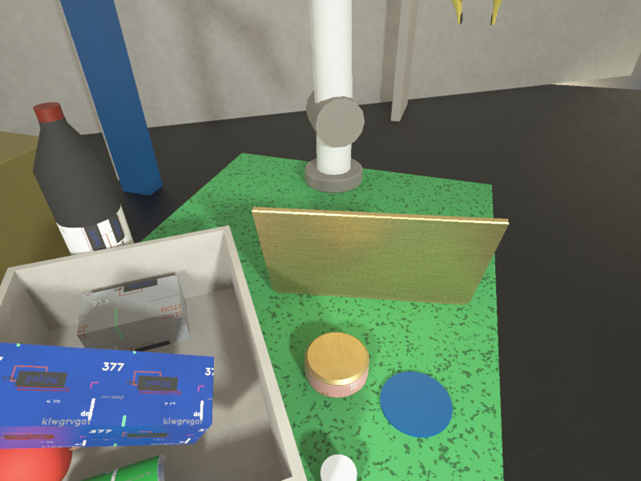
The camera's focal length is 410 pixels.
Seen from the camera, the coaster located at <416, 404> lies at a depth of 51.3 centimeters.
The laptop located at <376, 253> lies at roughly 57.2 centimeters from the camera.
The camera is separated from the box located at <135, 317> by 55.1 centimeters.
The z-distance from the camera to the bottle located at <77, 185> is 54.1 centimeters.
